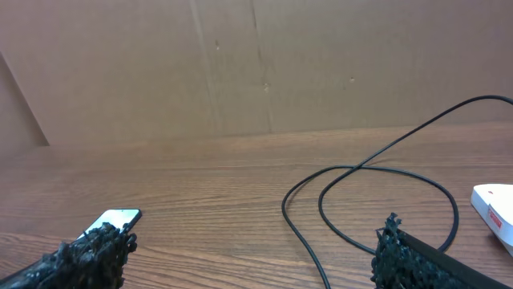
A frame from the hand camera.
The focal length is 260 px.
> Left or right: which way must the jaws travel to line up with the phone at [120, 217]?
Measured against the claw, the phone at [120, 217] lies left.
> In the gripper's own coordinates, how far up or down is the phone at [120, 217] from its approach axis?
The up/down move of the end effector in its own frame that lines it up with the phone at [120, 217] is 220 mm down.
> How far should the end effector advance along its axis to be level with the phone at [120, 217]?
Ignoring sideways offset, the phone at [120, 217] is ahead of the fingertips along the gripper's pointing direction by 269 mm.
